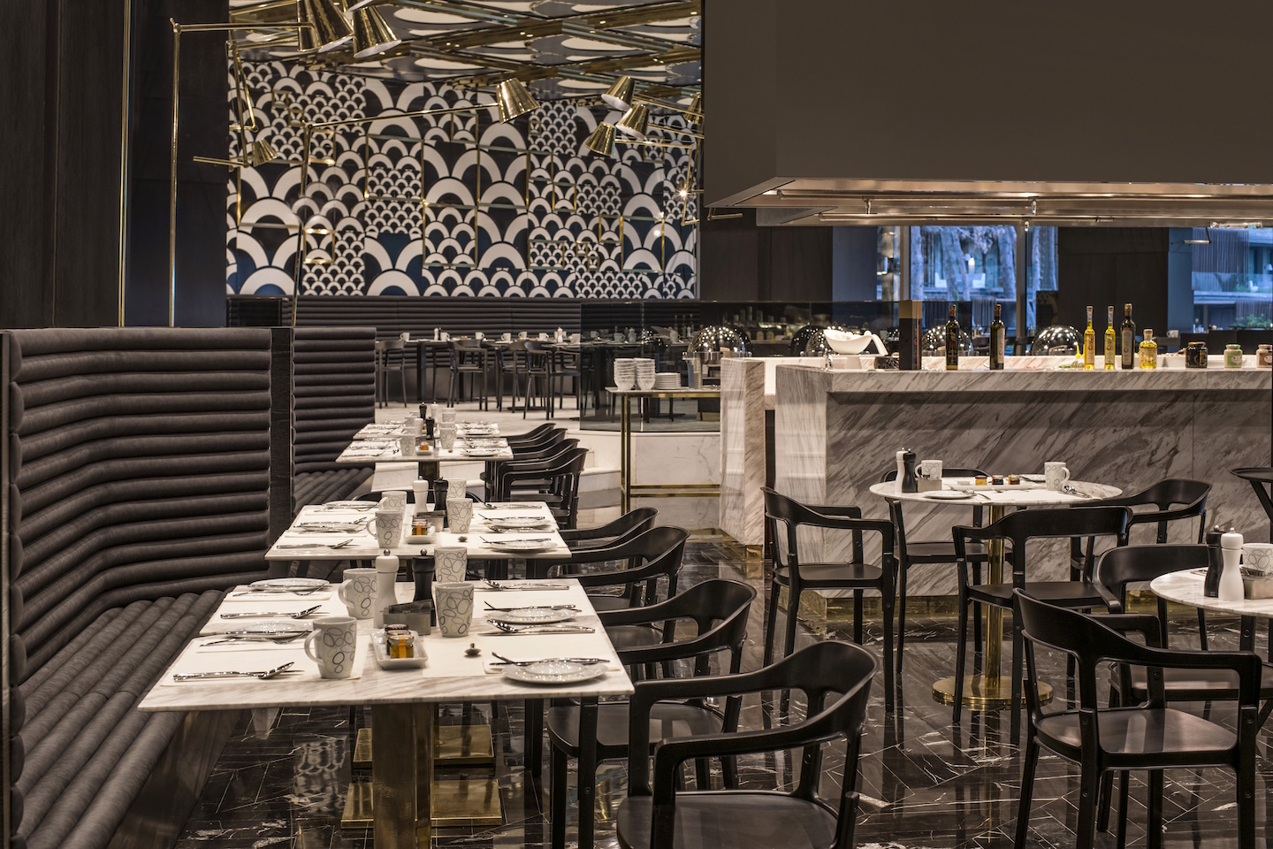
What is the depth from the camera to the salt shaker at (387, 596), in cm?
358.2
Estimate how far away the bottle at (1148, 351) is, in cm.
829.5
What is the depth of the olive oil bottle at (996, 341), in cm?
838.0
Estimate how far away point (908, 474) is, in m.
6.185
